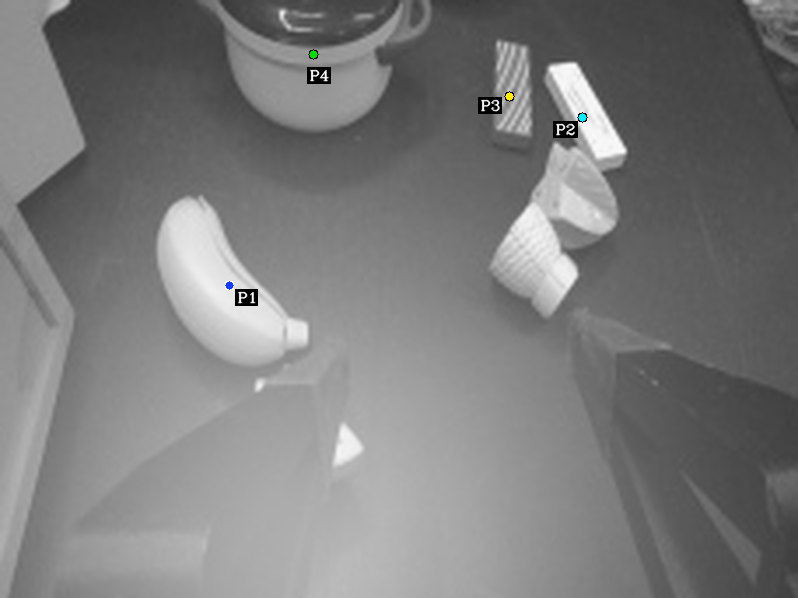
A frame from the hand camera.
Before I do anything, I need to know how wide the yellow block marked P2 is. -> Around 2.5 centimetres across.
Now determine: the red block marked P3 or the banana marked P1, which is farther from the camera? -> The more distant is the red block.
